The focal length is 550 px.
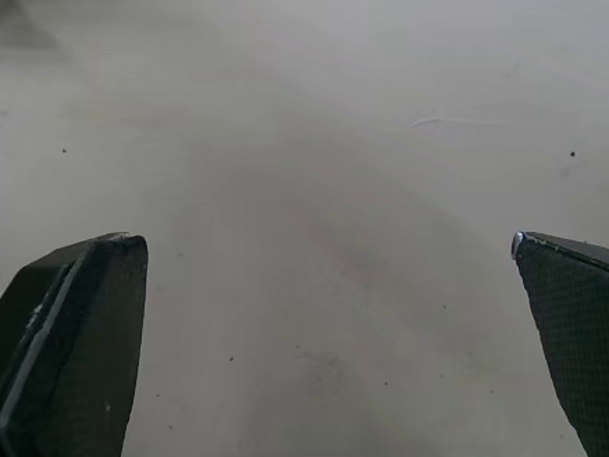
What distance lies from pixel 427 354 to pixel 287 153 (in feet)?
0.268

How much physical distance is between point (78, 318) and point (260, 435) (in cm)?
6.5

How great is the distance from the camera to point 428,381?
127 mm

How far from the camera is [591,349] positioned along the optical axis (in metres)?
0.079

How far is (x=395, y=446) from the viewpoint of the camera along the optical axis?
0.118 meters

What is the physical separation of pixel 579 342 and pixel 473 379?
0.047 metres

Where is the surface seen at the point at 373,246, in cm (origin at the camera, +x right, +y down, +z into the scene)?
(1.9, 0.5, 15.3)

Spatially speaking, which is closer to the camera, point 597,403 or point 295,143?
point 597,403

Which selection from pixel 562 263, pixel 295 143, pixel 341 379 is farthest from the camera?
pixel 295 143

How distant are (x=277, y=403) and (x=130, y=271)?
5.3 centimetres

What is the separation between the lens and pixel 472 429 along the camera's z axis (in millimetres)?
118

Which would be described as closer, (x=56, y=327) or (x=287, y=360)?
(x=56, y=327)

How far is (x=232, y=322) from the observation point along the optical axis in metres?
0.136

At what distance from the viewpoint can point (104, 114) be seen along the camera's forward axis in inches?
7.62

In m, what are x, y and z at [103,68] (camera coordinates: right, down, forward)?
(-0.083, -0.066, 0.213)

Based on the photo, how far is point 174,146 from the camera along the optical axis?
0.597 ft

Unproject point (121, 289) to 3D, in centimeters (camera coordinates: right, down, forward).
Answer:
(-2.9, 1.0, 8.4)

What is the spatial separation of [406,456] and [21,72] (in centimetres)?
20.1

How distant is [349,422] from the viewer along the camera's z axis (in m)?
0.121

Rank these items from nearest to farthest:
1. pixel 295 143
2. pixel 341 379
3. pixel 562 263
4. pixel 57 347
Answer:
pixel 57 347 → pixel 562 263 → pixel 341 379 → pixel 295 143

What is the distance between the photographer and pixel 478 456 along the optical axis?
114mm

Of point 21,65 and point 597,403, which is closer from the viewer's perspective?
point 597,403

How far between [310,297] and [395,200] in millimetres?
44
